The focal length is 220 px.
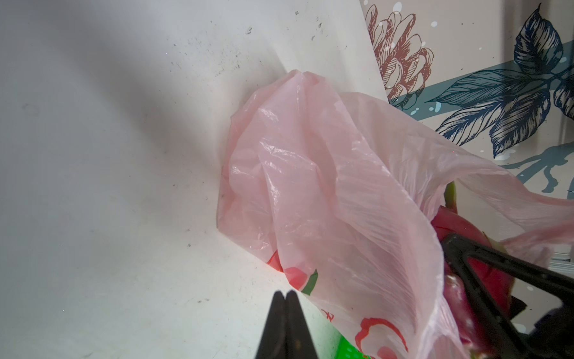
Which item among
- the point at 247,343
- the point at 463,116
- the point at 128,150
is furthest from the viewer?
the point at 463,116

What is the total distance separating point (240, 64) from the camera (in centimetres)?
21.5

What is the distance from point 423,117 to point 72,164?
0.715 meters

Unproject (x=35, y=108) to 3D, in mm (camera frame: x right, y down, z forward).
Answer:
(-131, -35, 110)

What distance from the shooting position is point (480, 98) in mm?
525

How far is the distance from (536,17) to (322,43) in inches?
16.41

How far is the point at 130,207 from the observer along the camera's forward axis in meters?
0.141

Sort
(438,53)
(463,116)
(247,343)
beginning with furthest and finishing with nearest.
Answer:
(463,116)
(438,53)
(247,343)

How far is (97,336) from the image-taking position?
0.413 ft

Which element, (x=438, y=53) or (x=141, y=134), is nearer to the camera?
(x=141, y=134)

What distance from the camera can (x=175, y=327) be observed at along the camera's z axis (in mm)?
158

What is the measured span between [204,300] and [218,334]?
0.033 meters

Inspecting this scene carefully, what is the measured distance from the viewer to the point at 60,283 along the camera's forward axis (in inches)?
4.55

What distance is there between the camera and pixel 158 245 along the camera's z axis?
152mm

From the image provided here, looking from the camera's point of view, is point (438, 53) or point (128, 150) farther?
point (438, 53)

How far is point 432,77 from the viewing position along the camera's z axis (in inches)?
21.05

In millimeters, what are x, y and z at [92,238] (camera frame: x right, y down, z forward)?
(-114, 32, 126)

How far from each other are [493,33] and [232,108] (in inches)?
22.36

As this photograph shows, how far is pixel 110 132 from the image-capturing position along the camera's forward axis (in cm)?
13.4

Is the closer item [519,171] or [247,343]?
[247,343]

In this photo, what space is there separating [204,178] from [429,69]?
592 millimetres

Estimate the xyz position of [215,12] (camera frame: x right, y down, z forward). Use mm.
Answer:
(-66, -144, 196)

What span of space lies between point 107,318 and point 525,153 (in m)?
0.855
